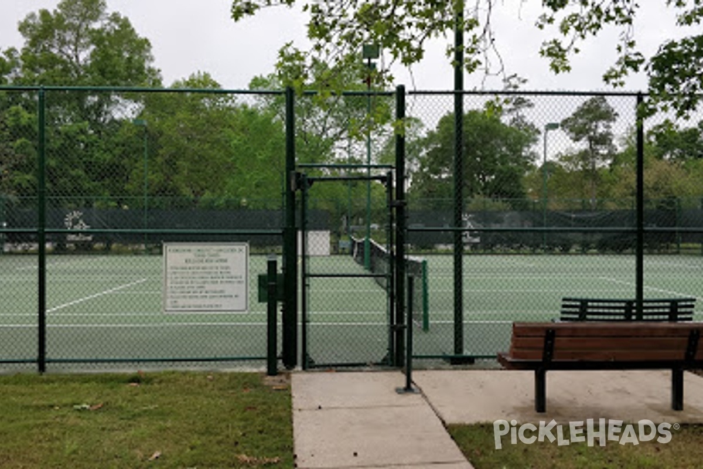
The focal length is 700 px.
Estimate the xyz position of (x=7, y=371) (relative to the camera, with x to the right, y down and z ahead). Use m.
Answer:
(-3.88, 1.55, 7.96)

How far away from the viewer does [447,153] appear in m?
9.41

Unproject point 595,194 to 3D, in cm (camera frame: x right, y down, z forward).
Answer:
(870, -141, 2512)

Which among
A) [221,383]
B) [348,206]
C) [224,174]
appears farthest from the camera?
[348,206]

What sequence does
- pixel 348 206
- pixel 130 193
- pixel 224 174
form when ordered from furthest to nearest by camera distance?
pixel 348 206 > pixel 224 174 > pixel 130 193

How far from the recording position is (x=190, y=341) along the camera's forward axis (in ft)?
34.5

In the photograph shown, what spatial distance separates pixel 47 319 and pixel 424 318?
6.89 metres

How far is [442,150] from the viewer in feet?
30.8

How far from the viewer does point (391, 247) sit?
25.7 ft

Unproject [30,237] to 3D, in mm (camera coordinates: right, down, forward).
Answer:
(-6685, 55, 14656)

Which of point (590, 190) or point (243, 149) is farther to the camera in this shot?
point (590, 190)

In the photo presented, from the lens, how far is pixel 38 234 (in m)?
7.82

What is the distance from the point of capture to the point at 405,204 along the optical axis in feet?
25.8

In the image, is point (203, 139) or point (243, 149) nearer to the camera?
point (203, 139)

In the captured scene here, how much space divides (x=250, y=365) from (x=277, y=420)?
235cm

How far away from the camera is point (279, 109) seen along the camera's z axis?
78.9 feet

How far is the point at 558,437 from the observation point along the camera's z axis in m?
5.71

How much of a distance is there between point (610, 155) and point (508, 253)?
23.8 ft

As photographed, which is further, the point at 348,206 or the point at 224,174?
the point at 348,206

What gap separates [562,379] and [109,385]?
15.6 feet

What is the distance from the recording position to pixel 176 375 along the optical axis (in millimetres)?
7645

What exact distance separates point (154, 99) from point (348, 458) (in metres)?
7.72

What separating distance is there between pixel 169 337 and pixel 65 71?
53.3 meters
